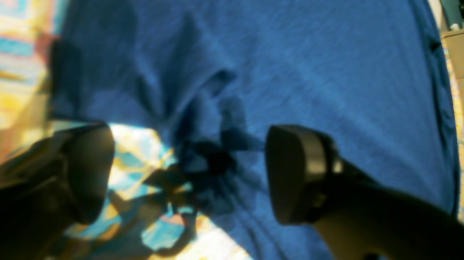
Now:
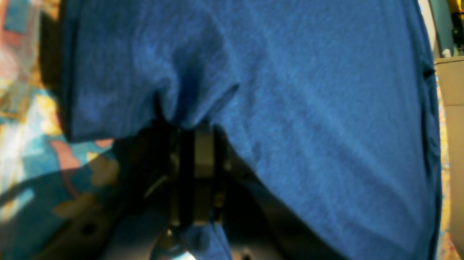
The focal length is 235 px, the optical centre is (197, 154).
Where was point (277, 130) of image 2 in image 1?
[275, 105]
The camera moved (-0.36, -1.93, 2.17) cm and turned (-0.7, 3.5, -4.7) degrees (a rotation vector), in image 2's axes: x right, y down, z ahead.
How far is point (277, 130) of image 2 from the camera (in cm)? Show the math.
Match in image 1: (275, 105)
Lens distortion: small
Corrected for the turn = (275, 105) rotated by (0.7, -3.5, 4.7) degrees = (263, 109)
Parallax in y = 109 − 130 = -21 px
Pixels from centre = 109 − 154 = -45 px
Depth = (focal length × move down − pixels from centre × move ahead) / parallax = (235 × (-1.93) − (-45) × 2.17) / (-21) = (-453.55 − (-97.65)) / (-21) = -355.9 / (-21) = 16.9 cm
